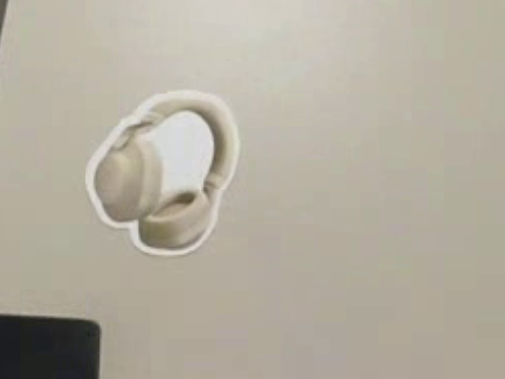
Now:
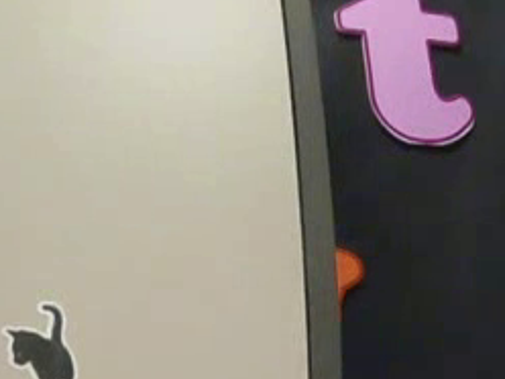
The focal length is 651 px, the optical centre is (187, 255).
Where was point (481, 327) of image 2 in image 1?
out of view
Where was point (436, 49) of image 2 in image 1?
out of view
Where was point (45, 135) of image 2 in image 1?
[363, 106]
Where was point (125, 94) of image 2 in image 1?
[487, 52]
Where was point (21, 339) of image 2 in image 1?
out of view
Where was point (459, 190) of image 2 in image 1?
out of view
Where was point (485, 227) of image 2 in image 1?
out of view
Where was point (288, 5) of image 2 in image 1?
out of view
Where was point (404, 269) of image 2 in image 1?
out of view
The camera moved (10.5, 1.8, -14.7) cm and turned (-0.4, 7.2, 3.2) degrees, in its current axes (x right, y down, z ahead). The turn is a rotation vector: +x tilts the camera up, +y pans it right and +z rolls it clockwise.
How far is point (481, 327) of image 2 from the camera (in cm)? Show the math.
Match in image 1: out of view, so can't triangulate
Depth by eye: about 72.8 cm
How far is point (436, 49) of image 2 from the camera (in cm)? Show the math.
Match in image 1: out of view, so can't triangulate
Depth by eye: about 77.9 cm
